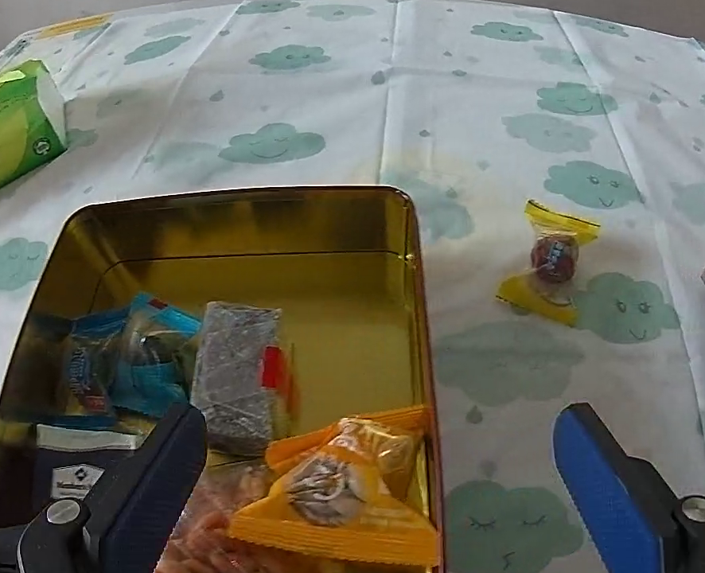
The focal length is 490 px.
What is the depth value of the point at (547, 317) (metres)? ~0.229 m
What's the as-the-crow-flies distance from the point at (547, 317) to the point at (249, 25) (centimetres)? ~39.2 cm
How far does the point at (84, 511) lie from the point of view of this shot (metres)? ~0.070 m
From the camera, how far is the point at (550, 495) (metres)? ~0.181 m
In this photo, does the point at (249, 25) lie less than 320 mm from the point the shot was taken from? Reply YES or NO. NO
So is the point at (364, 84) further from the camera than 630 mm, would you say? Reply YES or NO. NO
